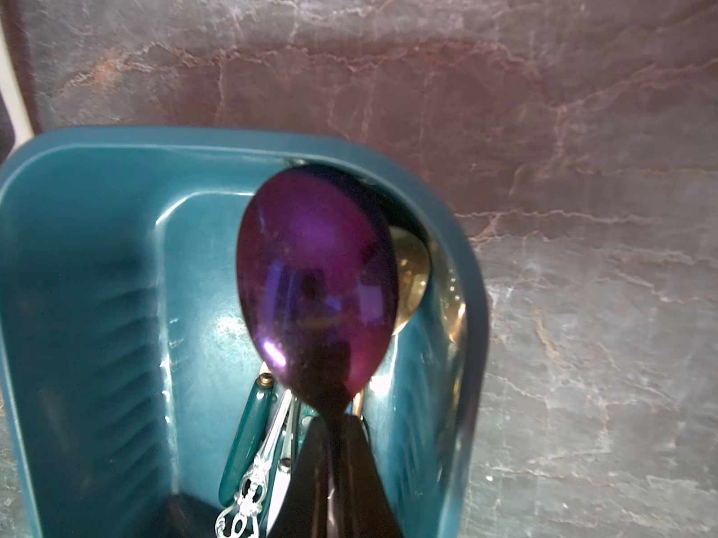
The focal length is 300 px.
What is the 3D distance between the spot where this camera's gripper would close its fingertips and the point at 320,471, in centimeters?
2.3

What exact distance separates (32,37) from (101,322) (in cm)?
14.1

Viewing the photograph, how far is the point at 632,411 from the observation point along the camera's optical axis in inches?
6.01

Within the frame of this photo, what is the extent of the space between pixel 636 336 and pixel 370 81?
15.6cm

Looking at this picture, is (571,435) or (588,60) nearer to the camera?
(588,60)

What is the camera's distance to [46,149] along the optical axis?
8.0cm

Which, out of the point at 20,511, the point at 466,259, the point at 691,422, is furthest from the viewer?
the point at 20,511

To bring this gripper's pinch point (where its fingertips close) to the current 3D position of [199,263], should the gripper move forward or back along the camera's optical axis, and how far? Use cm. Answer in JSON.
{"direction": "forward", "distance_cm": 5.7}

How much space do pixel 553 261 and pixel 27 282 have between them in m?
0.211

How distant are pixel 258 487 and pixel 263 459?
0.018 meters

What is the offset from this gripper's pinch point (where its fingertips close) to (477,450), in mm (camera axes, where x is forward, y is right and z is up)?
(70, 69, -39)

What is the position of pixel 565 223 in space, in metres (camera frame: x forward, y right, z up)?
(0.136, 0.086, 0.018)

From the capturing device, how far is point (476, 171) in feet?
0.440

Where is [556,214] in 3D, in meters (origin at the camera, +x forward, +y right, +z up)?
(0.136, 0.083, 0.022)

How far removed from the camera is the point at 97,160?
0.089 meters

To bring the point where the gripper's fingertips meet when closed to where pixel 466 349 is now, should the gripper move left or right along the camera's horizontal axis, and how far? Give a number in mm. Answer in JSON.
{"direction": "right", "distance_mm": 35}

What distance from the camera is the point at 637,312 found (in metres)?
0.142

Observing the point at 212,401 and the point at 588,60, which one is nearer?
the point at 588,60

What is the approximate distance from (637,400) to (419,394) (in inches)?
4.02

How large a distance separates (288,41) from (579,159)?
130 mm

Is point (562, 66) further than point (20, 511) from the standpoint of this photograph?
No

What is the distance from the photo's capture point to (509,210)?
0.137 m

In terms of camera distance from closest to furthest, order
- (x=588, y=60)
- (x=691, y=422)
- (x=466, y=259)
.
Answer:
(x=466, y=259), (x=588, y=60), (x=691, y=422)

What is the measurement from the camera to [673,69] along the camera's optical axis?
12.1cm

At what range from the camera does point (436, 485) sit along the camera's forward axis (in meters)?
0.096

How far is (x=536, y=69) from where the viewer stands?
12.4cm

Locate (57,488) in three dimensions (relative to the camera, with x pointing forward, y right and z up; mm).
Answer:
(121, -131, -89)
